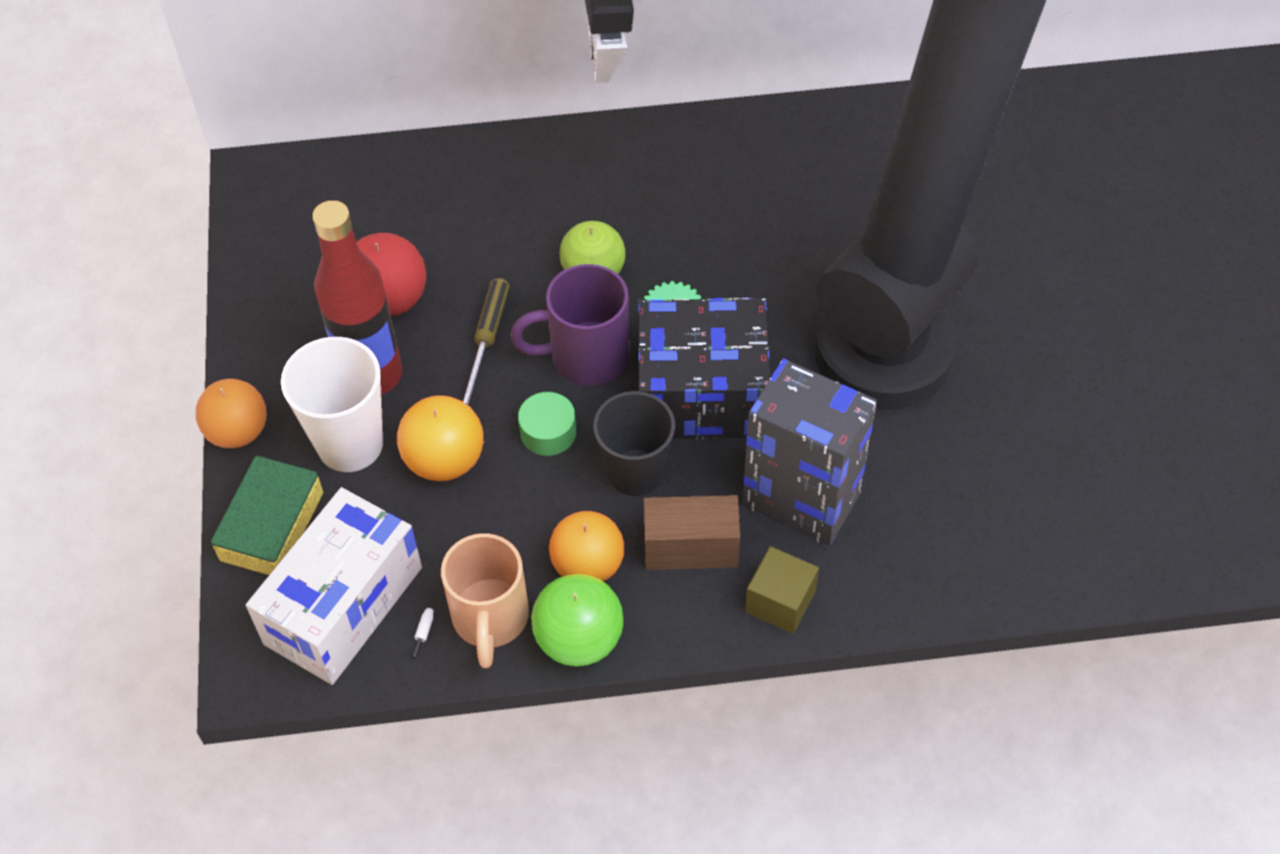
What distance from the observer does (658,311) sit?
61.81 inches

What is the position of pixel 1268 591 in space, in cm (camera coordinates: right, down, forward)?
(54.9, 14.4, 149.3)

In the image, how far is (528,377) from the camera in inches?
64.14

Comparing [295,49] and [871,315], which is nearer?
[871,315]

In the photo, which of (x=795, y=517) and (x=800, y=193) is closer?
(x=795, y=517)

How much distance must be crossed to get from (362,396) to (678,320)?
29.9cm

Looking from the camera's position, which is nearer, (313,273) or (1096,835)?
(313,273)

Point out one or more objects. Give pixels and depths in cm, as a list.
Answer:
- box [335, 585]: 142.4 cm
- sponge [267, 515]: 151.0 cm

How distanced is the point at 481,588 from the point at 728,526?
0.224 meters

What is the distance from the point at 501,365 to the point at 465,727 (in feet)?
2.776

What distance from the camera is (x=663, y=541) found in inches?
57.95

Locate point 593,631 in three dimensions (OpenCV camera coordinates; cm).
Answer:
(-3.8, 16.9, 141.4)

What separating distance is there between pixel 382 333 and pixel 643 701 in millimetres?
950

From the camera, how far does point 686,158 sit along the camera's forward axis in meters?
1.778

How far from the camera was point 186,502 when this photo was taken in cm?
253.6

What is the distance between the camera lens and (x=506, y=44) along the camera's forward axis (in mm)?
1769

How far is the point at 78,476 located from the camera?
2563mm

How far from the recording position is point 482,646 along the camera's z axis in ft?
4.611
